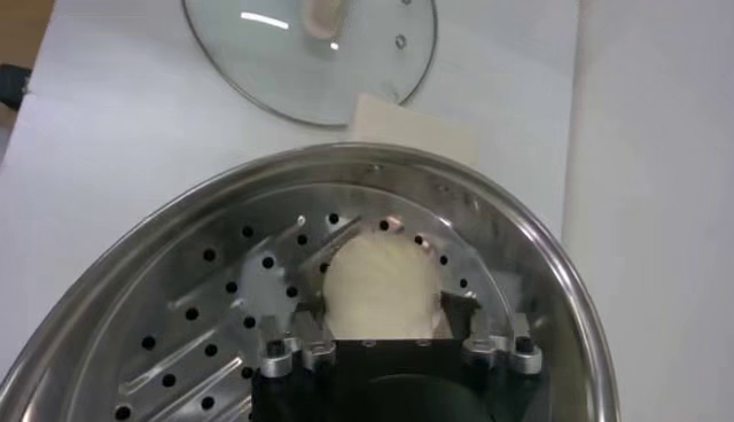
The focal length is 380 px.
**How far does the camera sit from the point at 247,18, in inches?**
15.2 inches.

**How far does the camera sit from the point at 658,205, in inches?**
17.6 inches.

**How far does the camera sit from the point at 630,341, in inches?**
18.2 inches.

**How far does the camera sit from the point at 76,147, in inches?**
12.8 inches.

